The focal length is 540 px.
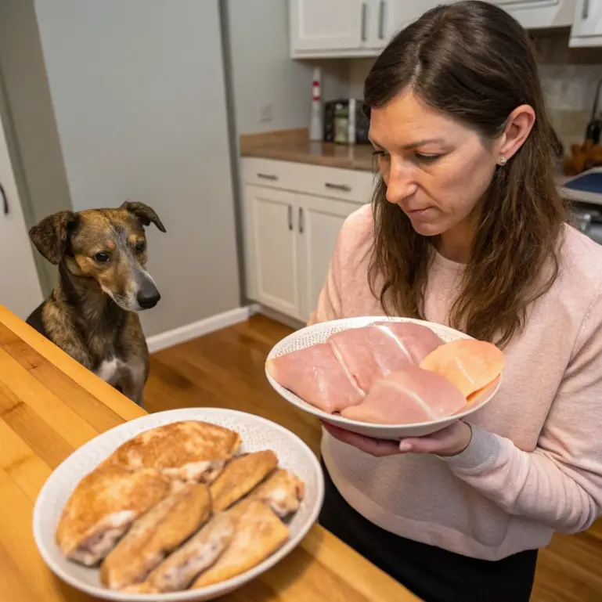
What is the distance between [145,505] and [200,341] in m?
2.63

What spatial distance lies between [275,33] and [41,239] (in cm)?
200

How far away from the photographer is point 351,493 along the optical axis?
1071 millimetres

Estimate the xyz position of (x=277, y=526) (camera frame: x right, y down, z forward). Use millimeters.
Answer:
(-22, 214, 512)

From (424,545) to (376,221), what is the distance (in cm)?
62

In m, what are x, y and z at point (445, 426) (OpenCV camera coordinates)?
(0.16, 0.14, 0.59)

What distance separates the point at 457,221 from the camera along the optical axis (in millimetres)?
890

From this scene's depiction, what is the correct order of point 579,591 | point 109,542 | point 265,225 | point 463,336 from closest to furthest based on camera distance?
point 109,542
point 463,336
point 579,591
point 265,225

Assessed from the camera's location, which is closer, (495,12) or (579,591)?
(495,12)

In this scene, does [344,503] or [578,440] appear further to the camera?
[344,503]

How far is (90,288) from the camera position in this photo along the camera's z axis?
66.4 inches

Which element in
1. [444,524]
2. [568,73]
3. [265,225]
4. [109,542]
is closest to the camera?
[109,542]

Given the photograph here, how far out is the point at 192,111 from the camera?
9.04ft

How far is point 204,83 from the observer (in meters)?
2.76

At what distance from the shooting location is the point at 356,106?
311 centimetres

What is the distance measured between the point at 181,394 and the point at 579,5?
2270 mm

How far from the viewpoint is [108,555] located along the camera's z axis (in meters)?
0.49

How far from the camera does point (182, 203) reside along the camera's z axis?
285cm

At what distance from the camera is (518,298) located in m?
0.87

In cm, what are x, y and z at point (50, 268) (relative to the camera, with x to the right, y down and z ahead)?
(-129, -17, 278)

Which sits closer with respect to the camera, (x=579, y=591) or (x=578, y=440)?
(x=578, y=440)

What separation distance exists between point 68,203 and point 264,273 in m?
1.18

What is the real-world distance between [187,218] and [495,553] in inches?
92.2
